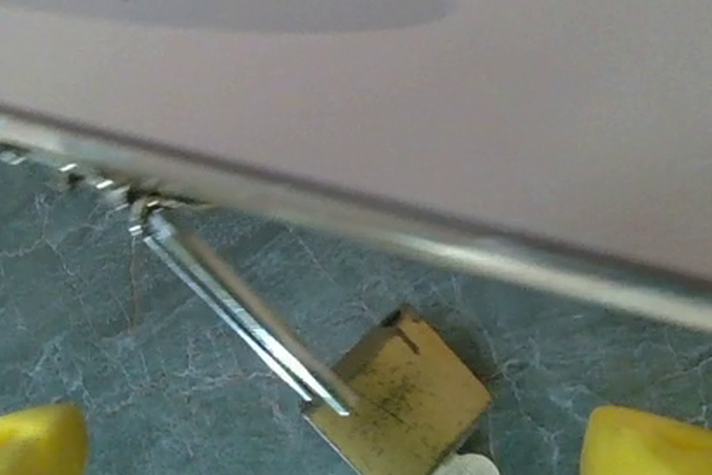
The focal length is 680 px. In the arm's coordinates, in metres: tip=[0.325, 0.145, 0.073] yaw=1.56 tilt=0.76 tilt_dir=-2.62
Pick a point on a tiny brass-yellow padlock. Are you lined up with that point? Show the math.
Tiny brass-yellow padlock: at (401, 399)
Where the gripper would land if it went straight down: (433, 401)
Gap right in the picture ≈ -0.006 m
Gap up in the picture ≈ 0.001 m
Picture right, in the arm's axes = (cos(yaw), sin(yaw)) = (cos(1.56), sin(1.56)) = (0.011, 1.000)
Picture up, in the arm's axes = (-sin(yaw), cos(yaw)) = (-1.000, 0.011)
Move = gap right × picture right + gap up × picture up = -0.006 × (0.011, 1.000) + 0.001 × (-1.000, 0.011) = (-0.001, -0.006) m
Target = tip + move = (0.325, 0.145) + (-0.001, -0.006) = (0.324, 0.139) m
Distance to move = √((-0.001)² + (-0.006)²) = 0.006 m
Lined up (within 0.02 m)? 0.006 < 0.02, so yes
